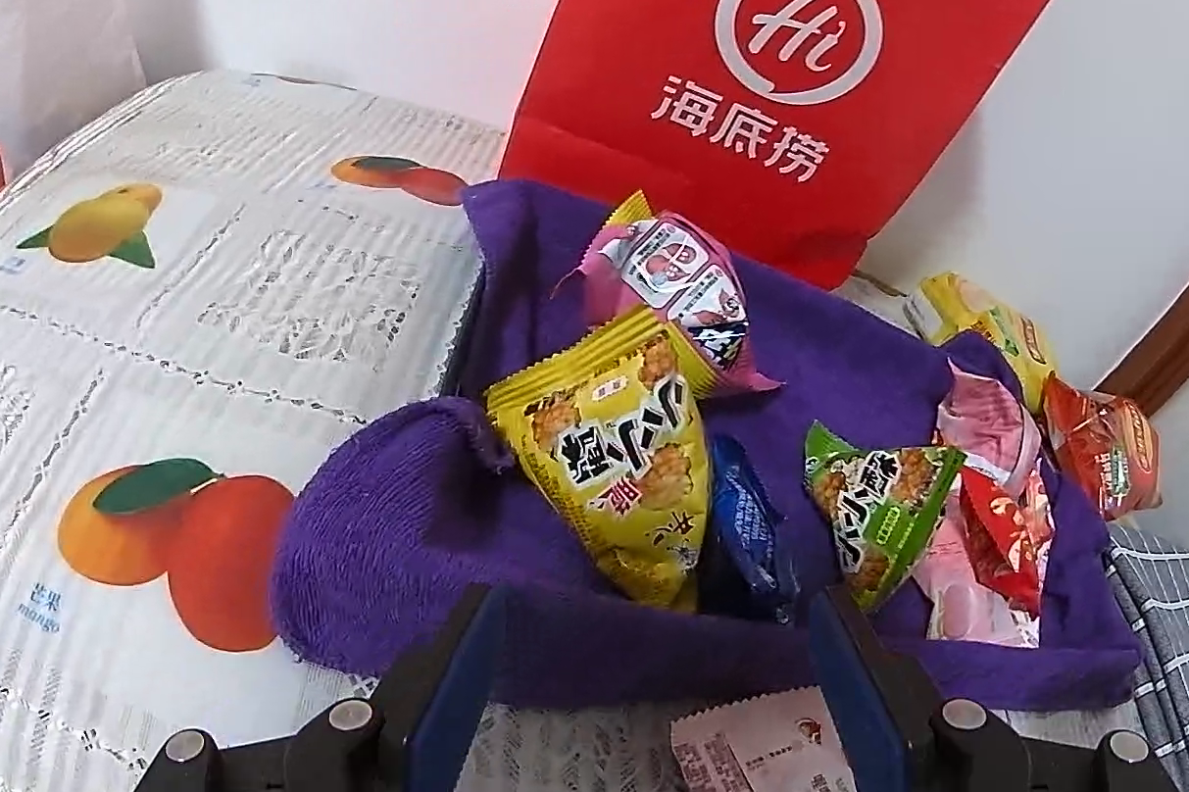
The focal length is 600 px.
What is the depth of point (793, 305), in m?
0.306
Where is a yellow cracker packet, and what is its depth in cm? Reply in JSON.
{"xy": [604, 426], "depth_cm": 15.7}
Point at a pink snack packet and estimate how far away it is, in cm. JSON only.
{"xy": [767, 771], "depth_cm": 14.1}
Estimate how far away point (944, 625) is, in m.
0.213
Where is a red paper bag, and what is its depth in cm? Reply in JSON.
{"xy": [783, 20], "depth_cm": 23.3}
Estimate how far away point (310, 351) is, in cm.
18.5
